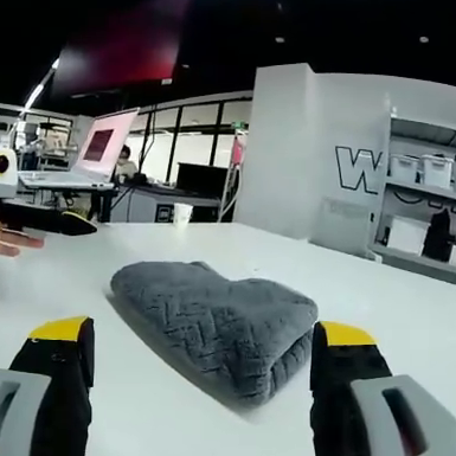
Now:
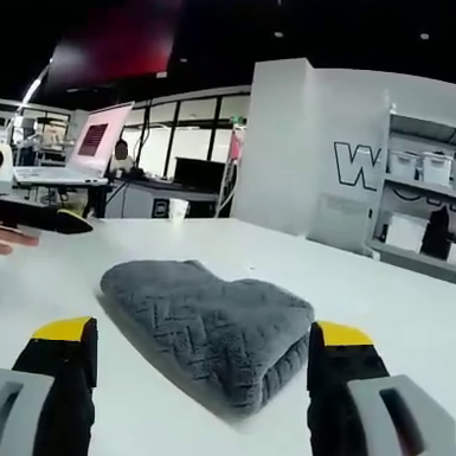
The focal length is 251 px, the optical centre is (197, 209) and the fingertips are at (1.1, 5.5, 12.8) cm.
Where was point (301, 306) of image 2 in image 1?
[305, 303]
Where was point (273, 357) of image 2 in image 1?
[279, 348]
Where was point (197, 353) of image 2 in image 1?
[207, 346]
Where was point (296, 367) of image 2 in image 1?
[301, 362]
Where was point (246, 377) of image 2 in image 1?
[255, 367]
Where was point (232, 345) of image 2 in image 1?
[242, 337]
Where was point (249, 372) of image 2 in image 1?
[258, 362]
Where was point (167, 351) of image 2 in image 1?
[178, 345]
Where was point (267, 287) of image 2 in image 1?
[271, 285]
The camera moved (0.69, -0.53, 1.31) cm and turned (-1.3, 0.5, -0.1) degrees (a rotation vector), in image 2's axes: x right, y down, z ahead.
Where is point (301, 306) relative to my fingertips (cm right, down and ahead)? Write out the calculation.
Match in image 1: (305, 303)
Lens distortion: significant, but it mostly cancels in the depth
With the camera's turn undone = (305, 303) rotated by (1.3, -0.5, 0.1) degrees = (301, 296)
Shift in y = 296 - 306 = -10 px
Pixels from centre = 296 - 209 = 87 px
Depth = (focal length * move down - pixels from centre * move ahead) / shift = (251 * (-0.53) - 87 * 1.31) / (-10) = (-133.03 - 113.97) / (-10) = -247 / (-10) = 24.7 cm
Right of the camera ≈ 11.6 cm
Down from the camera ≈ 10.8 cm
From the fingertips = (right, down, depth) - fingertips = (11.6, 10.8, 24.7) - (1.1, 5.5, 12.8) = (10.5, 5.3, 11.9) cm
Is that point where the fingertips would close? no
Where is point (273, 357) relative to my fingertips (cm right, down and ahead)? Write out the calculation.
Match in image 1: (279, 348)
Lens distortion: significant, but it mostly cancels in the depth
With the camera's turn undone = (279, 348) rotated by (1.3, -0.5, 0.1) degrees = (275, 340)
Shift in y = 340 - 357 = -17 px
Pixels from centre = 340 - 209 = 131 px
Depth = (focal length * move down - pixels from centre * move ahead) / shift = (251 * (-0.53) - 131 * 1.31) / (-17) = (-133.03 - 171.61) / (-17) = -304.64 / (-17) = 17.9 cm
Right of the camera ≈ 6.4 cm
Down from the camera ≈ 12.5 cm
From the fingertips = (right, down, depth) - fingertips = (6.4, 12.5, 17.9) - (1.1, 5.5, 12.8) = (5.3, 7.0, 5.1) cm
Is that point where the fingertips would close? no
